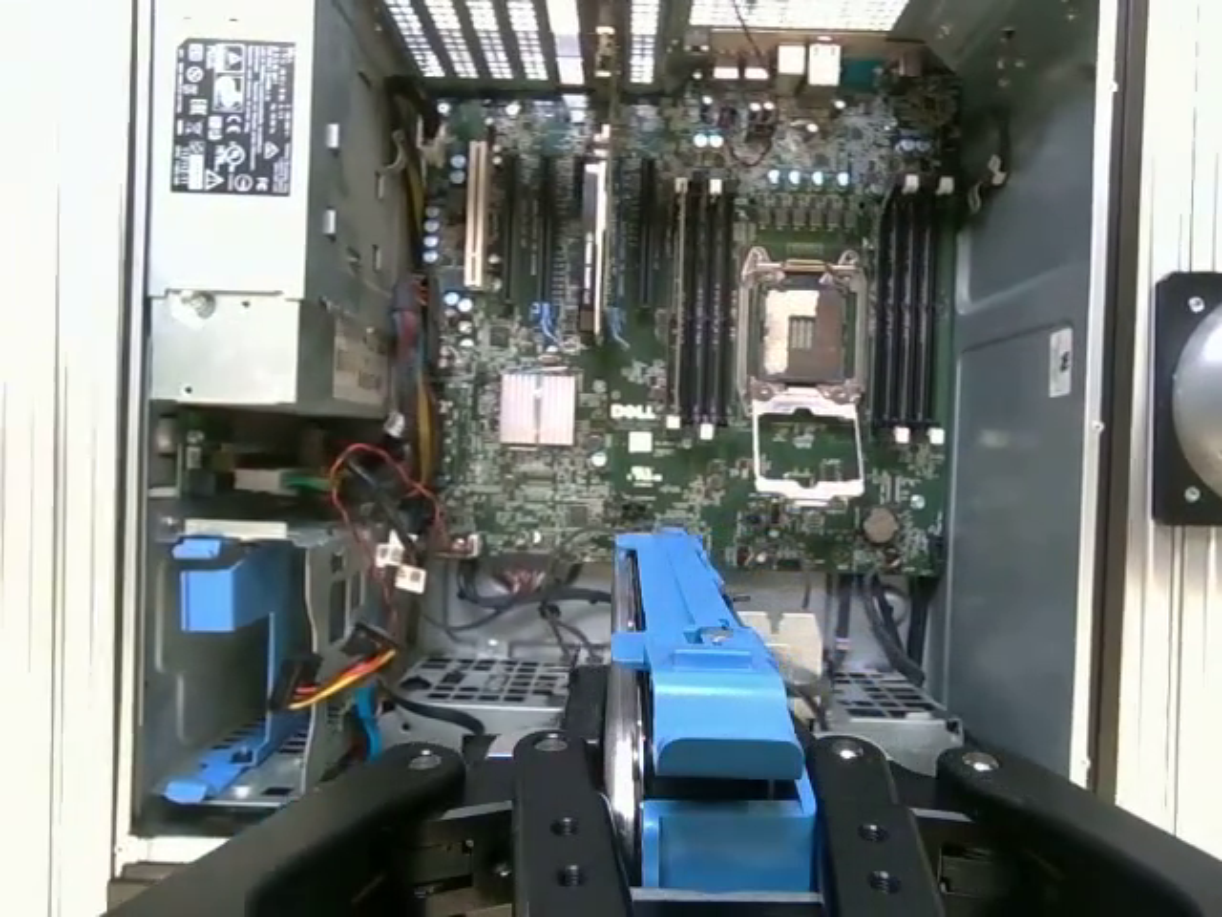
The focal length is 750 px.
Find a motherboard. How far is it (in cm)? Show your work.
Location: (690, 287)
Endpoints: (434, 309), (949, 322)
Apparent size = sqrt((949 - 434)^2 + (322 - 309)^2) = 515 px
Physical size: about 31.4 cm
Distance = focal length * physical size / apparent size = 750 * 31.4 / 515 = 45.7 cm
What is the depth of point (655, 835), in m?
0.088
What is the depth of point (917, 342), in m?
0.453
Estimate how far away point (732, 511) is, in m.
0.459
